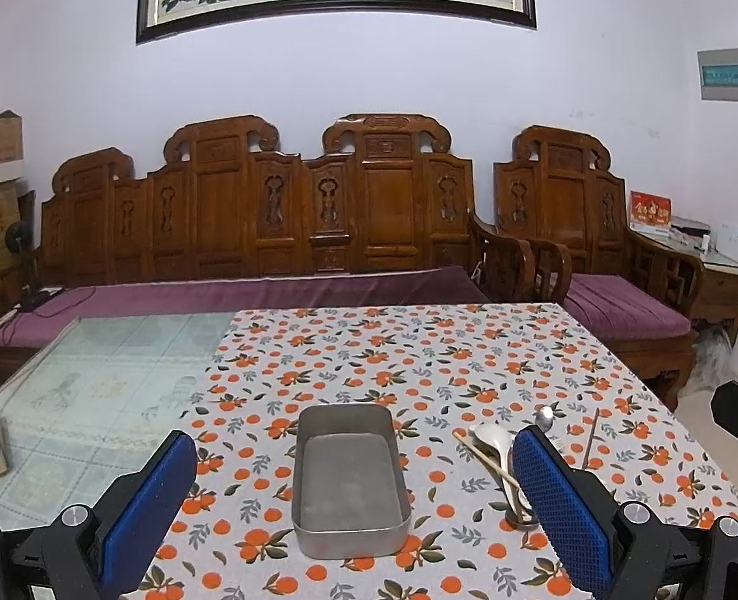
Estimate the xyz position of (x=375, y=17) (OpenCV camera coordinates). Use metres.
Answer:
(0.038, -1.204, 1.346)

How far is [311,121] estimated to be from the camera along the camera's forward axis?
1.496 meters

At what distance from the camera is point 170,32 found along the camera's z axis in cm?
128.9

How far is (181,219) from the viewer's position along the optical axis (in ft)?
4.983

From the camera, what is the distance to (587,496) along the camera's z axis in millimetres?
74

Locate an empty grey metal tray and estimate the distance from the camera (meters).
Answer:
(353,479), 0.449 meters

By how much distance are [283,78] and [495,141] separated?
93.9cm

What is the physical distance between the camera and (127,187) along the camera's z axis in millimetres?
1486

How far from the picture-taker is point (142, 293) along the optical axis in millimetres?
1401

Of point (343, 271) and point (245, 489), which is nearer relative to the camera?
point (245, 489)

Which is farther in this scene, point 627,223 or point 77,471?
point 627,223

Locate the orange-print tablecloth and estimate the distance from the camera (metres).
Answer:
(420, 372), 0.688 metres

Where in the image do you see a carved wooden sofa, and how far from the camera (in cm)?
(260, 218), 153.4 cm

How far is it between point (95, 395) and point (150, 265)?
3.569 feet

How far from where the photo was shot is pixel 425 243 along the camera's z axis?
1566mm

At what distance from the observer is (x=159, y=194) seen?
1.501 meters

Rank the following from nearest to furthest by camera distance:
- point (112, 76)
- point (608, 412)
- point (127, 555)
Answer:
1. point (127, 555)
2. point (608, 412)
3. point (112, 76)

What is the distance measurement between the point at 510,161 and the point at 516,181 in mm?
98

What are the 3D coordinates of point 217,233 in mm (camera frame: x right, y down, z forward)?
(-629, -283, 1532)

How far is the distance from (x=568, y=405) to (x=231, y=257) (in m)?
1.369

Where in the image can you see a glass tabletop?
[99,399]
